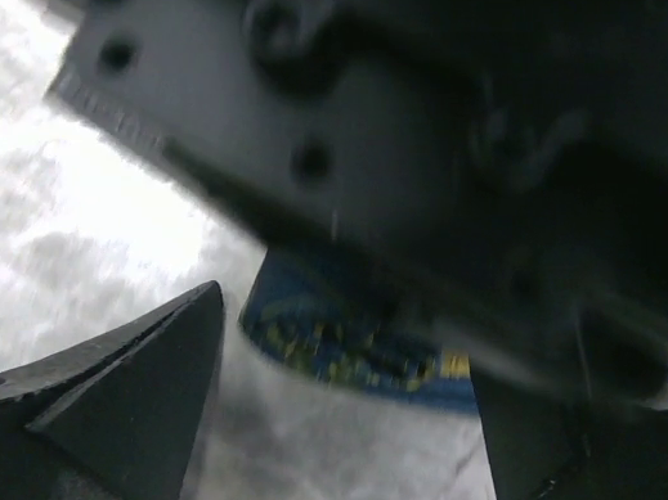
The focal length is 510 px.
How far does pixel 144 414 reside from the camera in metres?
0.10

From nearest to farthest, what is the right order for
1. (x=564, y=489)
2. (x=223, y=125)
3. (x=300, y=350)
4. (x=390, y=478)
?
(x=223, y=125), (x=564, y=489), (x=300, y=350), (x=390, y=478)

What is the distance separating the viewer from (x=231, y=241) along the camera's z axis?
0.533 ft

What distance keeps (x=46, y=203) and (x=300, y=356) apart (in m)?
0.09

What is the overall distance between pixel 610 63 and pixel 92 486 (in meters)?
0.09

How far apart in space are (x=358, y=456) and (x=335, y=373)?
0.104ft

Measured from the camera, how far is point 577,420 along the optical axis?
0.07 m

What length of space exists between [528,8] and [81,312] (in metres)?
0.14

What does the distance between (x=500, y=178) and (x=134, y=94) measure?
32 mm

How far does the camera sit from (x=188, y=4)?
0.04 metres

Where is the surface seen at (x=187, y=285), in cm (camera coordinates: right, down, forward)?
(-4.4, 1.1, 15.6)

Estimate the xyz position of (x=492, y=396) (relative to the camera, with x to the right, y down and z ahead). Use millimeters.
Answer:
(37, 34, 116)

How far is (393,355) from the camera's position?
14.1cm

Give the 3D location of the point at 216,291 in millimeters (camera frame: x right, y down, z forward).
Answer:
(-34, 12, 152)

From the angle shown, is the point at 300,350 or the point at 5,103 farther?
the point at 5,103

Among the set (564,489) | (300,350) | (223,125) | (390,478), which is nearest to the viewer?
(223,125)

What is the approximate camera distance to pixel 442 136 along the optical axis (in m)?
0.04

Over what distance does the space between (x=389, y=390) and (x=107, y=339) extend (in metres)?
0.08

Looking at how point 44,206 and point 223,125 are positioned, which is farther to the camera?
point 44,206

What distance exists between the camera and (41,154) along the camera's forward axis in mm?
155

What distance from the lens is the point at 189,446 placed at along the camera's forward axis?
0.13 metres

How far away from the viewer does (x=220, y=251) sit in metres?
0.16

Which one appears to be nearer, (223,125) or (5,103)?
(223,125)
